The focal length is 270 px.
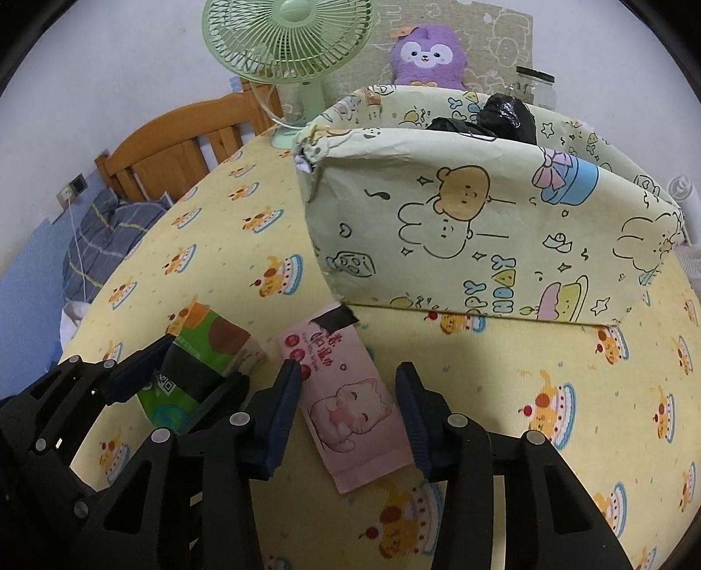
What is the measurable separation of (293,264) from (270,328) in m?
0.053

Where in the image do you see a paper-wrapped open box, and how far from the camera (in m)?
(482,236), 0.094 m

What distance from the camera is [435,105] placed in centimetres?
16.3

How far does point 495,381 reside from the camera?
0.381 ft

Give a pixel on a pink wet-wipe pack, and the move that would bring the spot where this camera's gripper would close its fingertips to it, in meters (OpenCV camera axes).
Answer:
(345,394), offset (-0.002, 0.006, -0.012)

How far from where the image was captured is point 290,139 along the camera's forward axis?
35.2 cm

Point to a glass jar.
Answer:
[536,86]

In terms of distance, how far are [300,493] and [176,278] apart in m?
0.193

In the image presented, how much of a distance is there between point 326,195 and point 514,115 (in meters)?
0.157

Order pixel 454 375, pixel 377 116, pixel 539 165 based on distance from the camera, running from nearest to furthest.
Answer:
pixel 539 165, pixel 454 375, pixel 377 116

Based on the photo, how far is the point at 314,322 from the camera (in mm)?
148

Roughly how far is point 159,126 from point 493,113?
0.881 metres

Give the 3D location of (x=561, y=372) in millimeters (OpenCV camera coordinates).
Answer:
(117, 39, 110)

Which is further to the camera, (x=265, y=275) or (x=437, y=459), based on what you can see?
(x=265, y=275)

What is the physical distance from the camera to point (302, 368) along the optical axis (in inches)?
5.09

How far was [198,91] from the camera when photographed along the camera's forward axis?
18.54 inches

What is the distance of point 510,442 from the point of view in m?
0.067

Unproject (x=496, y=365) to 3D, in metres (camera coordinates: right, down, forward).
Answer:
(0.076, 0.033, 0.121)

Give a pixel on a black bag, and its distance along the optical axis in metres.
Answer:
[503,114], 0.131 metres

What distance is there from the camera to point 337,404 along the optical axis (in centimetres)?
11.5

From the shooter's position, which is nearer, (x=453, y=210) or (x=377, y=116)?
(x=453, y=210)
